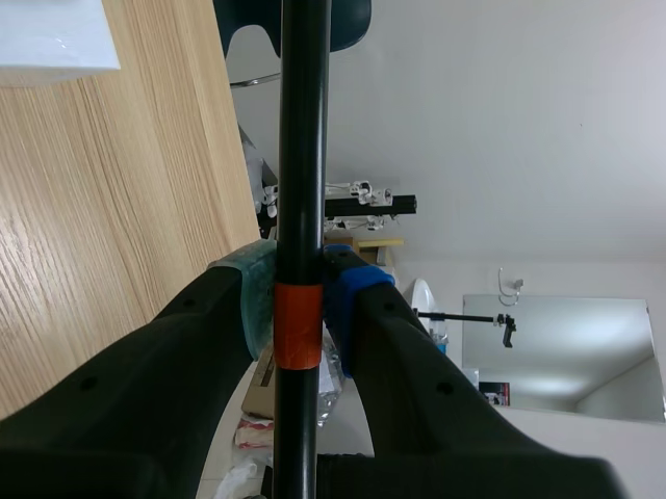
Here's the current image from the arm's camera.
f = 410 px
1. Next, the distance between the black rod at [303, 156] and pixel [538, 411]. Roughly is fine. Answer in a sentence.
A straight line from the black rod at [303, 156] to pixel [538, 411] would be 2.3 m long.
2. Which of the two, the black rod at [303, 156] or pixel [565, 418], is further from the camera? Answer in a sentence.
Out of the black rod at [303, 156] and pixel [565, 418], the one further from the camera is pixel [565, 418].
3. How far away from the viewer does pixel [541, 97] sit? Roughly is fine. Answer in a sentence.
From where the picture was taken, pixel [541, 97] is about 1.3 m away.
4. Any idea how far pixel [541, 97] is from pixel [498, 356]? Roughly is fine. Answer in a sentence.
The Euclidean distance from pixel [541, 97] to pixel [498, 356] measures 1.5 m.
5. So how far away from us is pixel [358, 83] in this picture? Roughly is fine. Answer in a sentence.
The camera sees pixel [358, 83] at a depth of 1.3 m.
